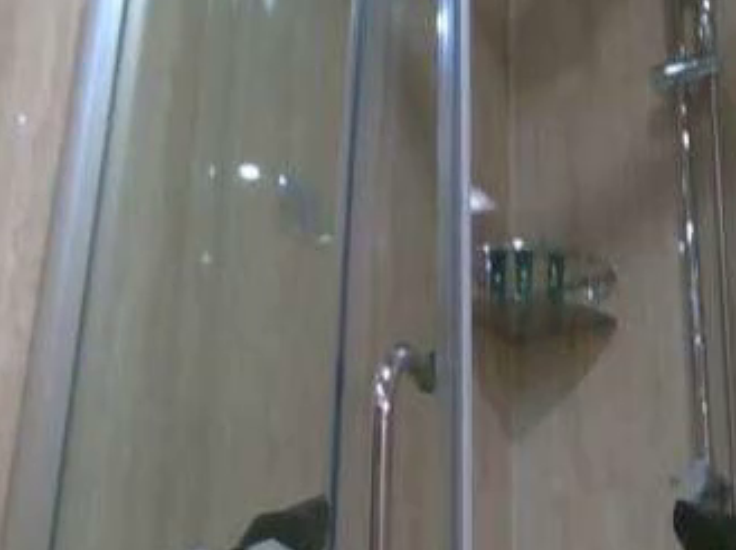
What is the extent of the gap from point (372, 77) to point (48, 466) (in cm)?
40.2

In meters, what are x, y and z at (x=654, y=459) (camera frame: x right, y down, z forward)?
(0.445, 0.214, 1.081)

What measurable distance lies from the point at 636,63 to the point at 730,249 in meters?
0.32

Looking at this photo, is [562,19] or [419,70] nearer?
[419,70]

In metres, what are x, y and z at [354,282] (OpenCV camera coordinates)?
(-0.007, 0.004, 0.491)

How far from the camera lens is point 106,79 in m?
0.79

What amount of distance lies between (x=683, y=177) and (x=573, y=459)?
391mm

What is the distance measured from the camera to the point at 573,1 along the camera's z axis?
1354 mm

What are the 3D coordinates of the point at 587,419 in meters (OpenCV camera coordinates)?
(0.366, 0.179, 1.175)

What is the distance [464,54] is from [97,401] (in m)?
0.42

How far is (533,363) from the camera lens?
126.0 centimetres

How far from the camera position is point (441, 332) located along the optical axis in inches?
18.06

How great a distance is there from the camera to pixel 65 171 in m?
0.77

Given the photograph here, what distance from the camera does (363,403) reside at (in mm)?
461

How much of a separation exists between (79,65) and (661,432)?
0.87 metres

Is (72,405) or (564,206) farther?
(564,206)

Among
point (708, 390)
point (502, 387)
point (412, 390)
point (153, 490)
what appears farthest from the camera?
point (502, 387)

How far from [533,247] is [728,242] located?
0.31 metres

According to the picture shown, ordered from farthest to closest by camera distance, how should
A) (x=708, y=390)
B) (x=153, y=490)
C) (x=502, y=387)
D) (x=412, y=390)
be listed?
(x=502, y=387) → (x=708, y=390) → (x=153, y=490) → (x=412, y=390)

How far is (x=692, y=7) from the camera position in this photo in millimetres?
1168

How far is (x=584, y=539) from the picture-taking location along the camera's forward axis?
113.6 cm

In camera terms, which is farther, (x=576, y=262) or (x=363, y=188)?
(x=576, y=262)

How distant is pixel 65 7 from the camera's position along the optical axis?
31.49 inches
